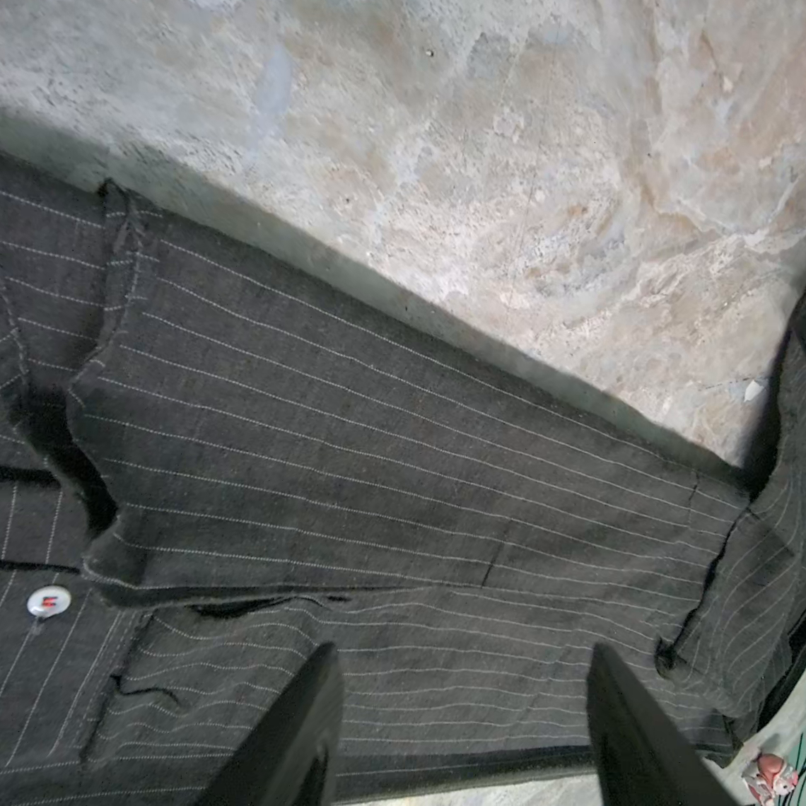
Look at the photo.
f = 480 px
Input: Is the small pale button at (51, 601) inside a full-height crop that spans from the image's right edge to the gripper?
A. no B. yes
Output: A. no
Input: Trimming one side off the image so that the cloth at (159, 430) stays in, which side goes, the left or right?
A. left B. right
Output: B. right
Input: Would nudging the small pale button at (51, 601) a little to the left in the camera's view make the gap between the small pale button at (51, 601) and the gripper larger or smaller?
A. larger B. smaller
Output: A. larger
